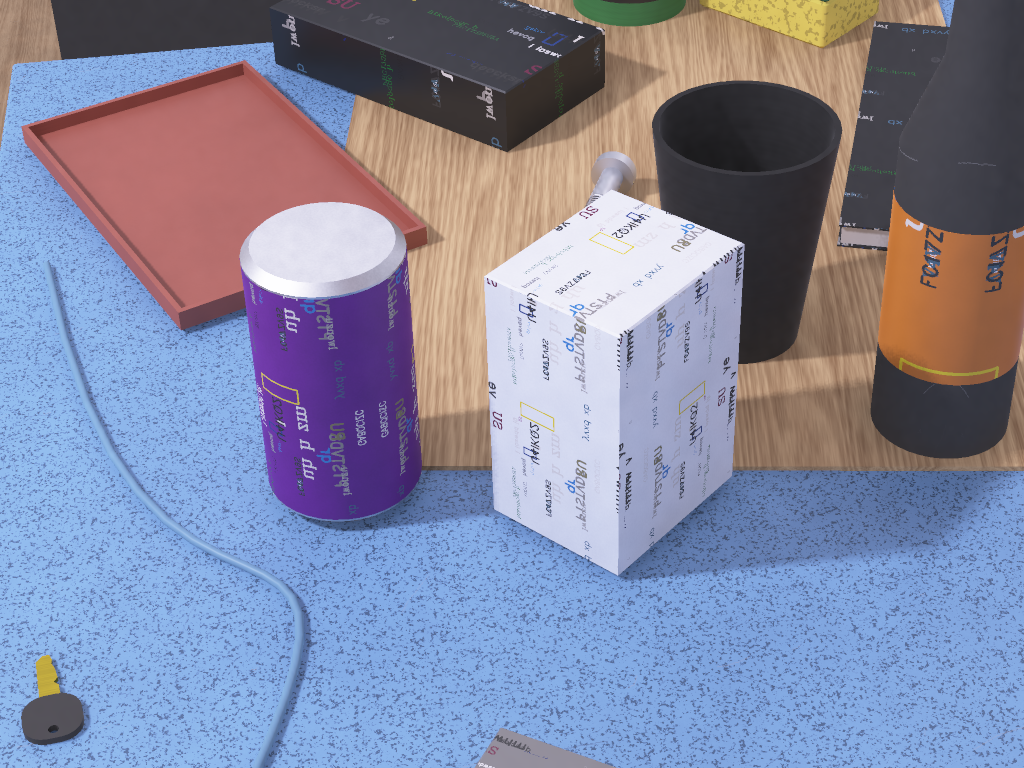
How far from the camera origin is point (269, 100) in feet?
3.648

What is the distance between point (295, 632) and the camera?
77.6cm

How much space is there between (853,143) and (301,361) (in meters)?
0.392

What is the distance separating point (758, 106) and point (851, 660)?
0.897 ft

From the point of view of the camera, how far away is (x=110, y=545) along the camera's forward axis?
824mm

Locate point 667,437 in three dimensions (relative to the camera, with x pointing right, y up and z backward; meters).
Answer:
(0.062, -0.021, -0.784)

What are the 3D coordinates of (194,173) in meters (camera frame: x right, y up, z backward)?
(-0.169, 0.112, -1.051)

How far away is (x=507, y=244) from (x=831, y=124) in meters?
0.194

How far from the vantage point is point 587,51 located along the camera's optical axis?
3.580 ft

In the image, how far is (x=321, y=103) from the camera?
1119 mm

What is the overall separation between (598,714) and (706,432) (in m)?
0.134

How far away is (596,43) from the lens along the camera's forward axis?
43.13 inches

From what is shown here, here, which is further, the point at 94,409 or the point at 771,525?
the point at 94,409

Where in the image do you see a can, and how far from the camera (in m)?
(333,359), 0.772 m

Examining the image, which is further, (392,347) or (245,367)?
(245,367)

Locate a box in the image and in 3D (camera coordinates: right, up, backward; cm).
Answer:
(447, 60), at (-3.5, 17.6, -107.2)

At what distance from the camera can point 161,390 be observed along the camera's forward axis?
90.8cm

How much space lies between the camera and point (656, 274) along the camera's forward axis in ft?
2.480

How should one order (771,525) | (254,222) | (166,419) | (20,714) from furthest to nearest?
1. (254,222)
2. (166,419)
3. (771,525)
4. (20,714)
